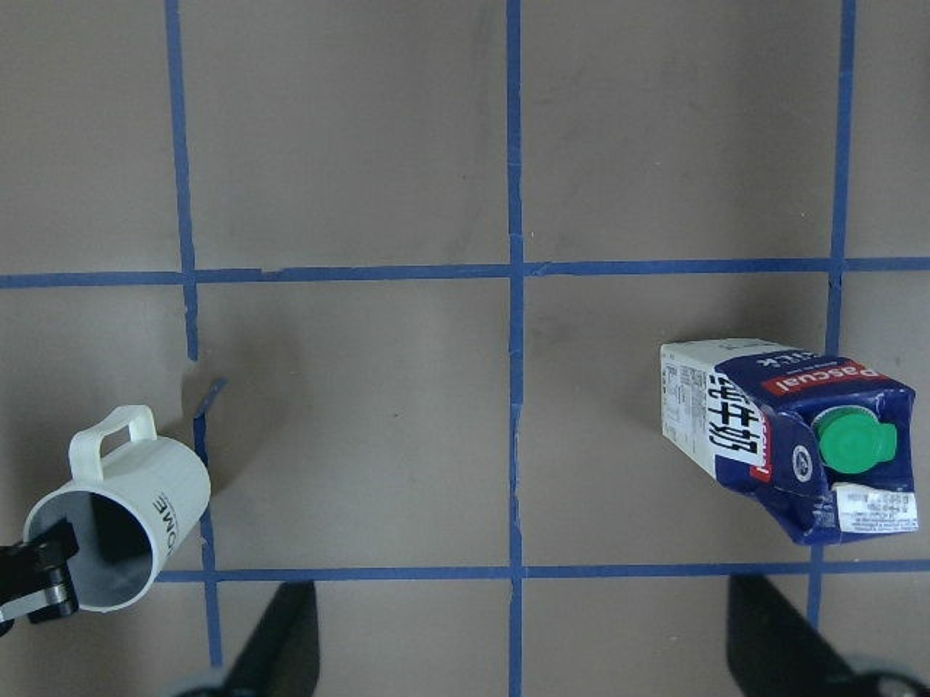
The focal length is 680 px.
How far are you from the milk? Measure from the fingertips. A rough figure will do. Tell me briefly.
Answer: About 9 in from the milk.
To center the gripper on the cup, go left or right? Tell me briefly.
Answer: From what I can see, left.
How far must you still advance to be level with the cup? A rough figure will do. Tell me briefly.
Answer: Roughly 10 in ahead of the tips.
